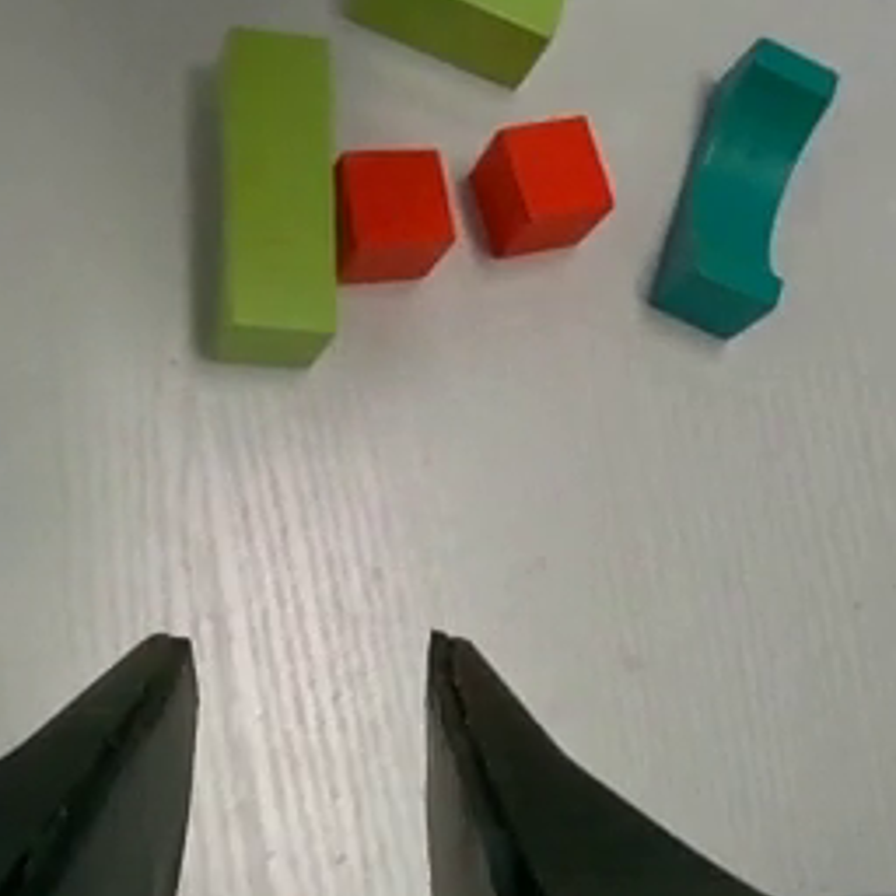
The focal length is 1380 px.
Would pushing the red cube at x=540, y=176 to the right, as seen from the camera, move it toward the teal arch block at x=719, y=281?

yes

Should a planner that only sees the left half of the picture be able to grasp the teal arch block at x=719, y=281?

no

